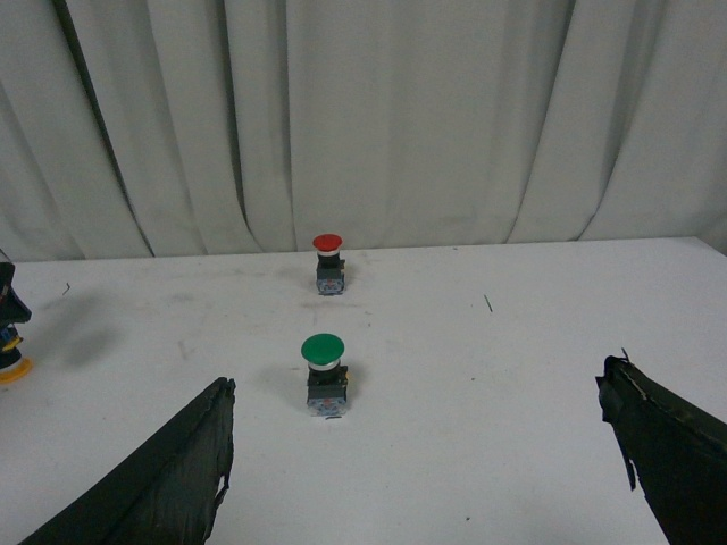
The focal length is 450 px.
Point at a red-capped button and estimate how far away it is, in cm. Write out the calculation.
Pixel: (326, 243)
Endpoints: (312, 242), (341, 242)
Size in pixels = 341 - 312 = 29 px
Physical size: about 3.7 cm
Distance from the camera = focal length * physical size / size in pixels = 450 * 3.7 / 29 = 57.4 cm
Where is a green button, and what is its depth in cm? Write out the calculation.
Pixel: (322, 349)
Endpoints: (301, 349), (343, 349)
Size in pixels = 343 - 301 = 42 px
Physical size: about 3.7 cm
Distance from the camera = focal length * physical size / size in pixels = 450 * 3.7 / 42 = 39.6 cm
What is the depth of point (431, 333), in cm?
53.6
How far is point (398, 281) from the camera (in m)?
0.638
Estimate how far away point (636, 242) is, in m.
0.721
